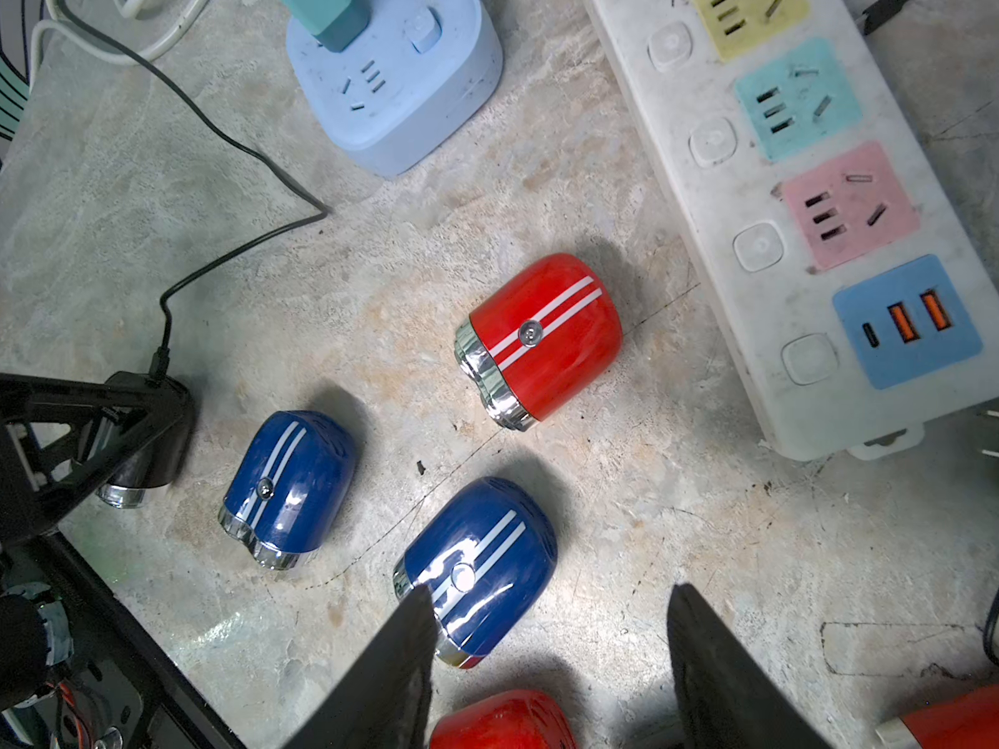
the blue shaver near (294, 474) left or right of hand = left
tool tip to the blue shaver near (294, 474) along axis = 10 centimeters
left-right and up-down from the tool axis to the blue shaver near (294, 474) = 12 centimeters to the left / 5 centimeters down
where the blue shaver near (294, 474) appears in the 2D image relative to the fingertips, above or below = above
